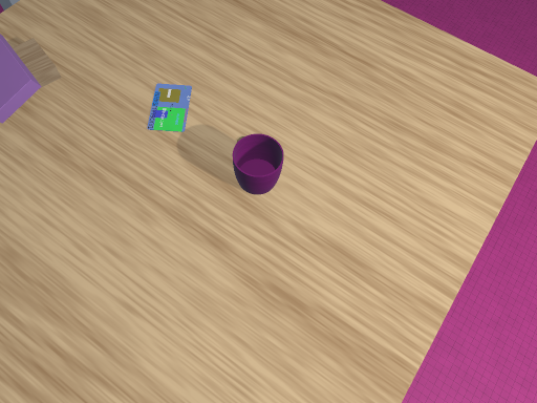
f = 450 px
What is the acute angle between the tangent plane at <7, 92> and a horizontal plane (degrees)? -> 22
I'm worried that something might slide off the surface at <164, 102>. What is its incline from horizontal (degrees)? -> 0
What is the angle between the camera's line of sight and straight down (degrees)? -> 27
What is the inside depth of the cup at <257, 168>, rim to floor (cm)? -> 5.1
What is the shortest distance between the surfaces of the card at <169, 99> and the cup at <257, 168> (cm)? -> 10.0
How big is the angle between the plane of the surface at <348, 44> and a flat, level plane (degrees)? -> 0
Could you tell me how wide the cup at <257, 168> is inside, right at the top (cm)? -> 6.1
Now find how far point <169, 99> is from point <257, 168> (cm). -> 17.9
